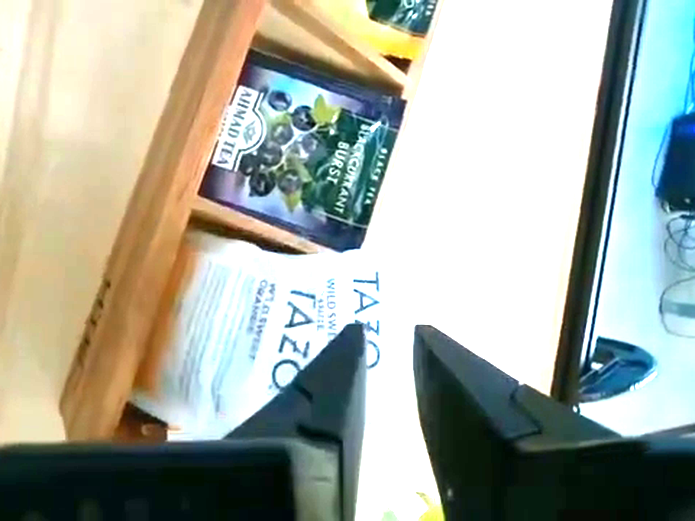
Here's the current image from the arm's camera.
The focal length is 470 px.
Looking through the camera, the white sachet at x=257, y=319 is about 15.0 cm away.
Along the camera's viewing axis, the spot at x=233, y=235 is 16.5 cm out.
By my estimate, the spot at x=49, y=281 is 16.4 cm from the camera.
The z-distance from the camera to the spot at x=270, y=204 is 17.7 cm.
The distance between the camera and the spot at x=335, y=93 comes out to 18.2 cm.
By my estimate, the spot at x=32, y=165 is 15.7 cm from the camera.
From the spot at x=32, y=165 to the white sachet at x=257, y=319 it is 9.2 cm.
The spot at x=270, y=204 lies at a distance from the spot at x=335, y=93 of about 5.0 cm.
